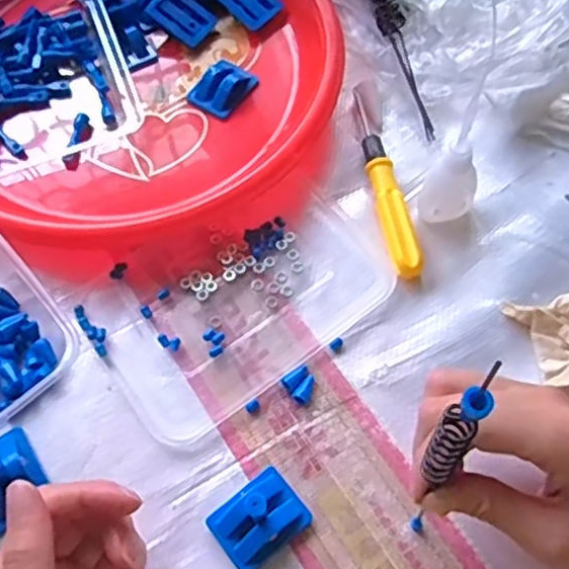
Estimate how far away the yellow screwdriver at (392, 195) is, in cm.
44.8
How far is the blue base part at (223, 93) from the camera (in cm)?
49.0
